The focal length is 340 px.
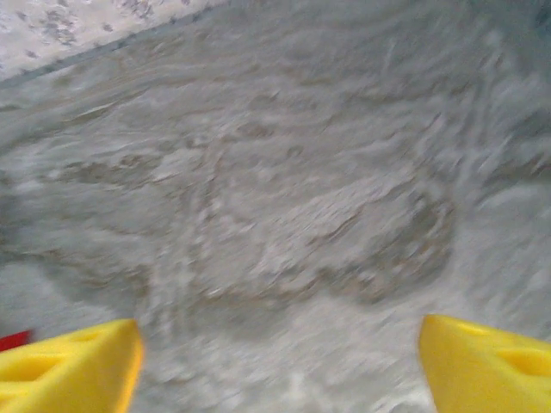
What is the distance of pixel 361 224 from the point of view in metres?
0.27

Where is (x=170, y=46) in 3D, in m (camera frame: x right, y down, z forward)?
(-0.138, -0.209, 0.436)

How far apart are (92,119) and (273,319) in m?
0.32

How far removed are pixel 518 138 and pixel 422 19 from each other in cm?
18.1

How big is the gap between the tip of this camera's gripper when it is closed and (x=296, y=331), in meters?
0.16

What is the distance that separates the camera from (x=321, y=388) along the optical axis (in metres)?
0.22

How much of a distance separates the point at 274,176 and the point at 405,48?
0.20 meters

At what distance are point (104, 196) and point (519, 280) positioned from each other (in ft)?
1.19

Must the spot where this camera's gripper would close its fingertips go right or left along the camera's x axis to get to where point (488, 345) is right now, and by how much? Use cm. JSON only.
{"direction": "right", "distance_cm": 4.4}

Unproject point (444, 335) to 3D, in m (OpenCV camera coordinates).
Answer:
(0.041, 0.031, 0.081)

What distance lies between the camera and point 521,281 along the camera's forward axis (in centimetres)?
22.8

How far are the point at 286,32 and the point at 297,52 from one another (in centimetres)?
4.3

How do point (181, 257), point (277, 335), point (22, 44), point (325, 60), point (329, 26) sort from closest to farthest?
point (277, 335) < point (181, 257) < point (325, 60) < point (329, 26) < point (22, 44)

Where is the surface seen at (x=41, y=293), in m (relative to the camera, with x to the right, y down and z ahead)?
(-0.211, 0.078, 0.299)

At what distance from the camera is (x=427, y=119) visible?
12.03 inches

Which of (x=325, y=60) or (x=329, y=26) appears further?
(x=329, y=26)

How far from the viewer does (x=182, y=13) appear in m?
0.46

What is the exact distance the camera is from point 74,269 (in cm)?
30.4

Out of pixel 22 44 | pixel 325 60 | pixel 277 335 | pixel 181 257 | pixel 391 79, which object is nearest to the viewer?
pixel 277 335

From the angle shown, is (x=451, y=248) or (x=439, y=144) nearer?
(x=451, y=248)

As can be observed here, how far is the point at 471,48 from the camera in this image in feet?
1.10

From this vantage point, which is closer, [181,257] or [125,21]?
[181,257]

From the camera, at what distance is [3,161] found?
395mm

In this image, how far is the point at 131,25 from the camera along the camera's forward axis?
45.9 centimetres

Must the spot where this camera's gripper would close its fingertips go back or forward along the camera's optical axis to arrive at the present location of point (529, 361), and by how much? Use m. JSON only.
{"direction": "back", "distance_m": 0.022}

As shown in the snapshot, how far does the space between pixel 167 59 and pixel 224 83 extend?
10.1cm

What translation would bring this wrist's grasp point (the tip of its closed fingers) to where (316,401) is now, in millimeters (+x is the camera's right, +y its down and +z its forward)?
(25, 92, 126)
